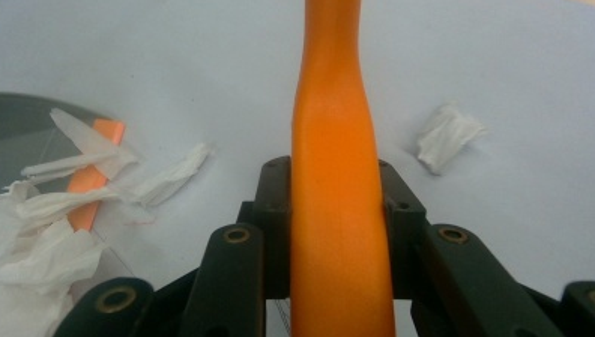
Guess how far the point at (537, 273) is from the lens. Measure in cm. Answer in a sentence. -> The point at (537, 273) is at a depth of 14.0 cm.
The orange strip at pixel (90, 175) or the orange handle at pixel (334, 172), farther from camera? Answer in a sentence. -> From the camera's viewpoint, the farther of the orange strip at pixel (90, 175) and the orange handle at pixel (334, 172) is the orange strip.
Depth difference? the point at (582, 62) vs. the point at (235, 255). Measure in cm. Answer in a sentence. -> The point at (582, 62) is more remote from the camera than the point at (235, 255) by 12.3 cm.
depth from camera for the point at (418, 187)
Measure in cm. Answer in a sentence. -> From the lens, the point at (418, 187) is about 16.3 cm away.
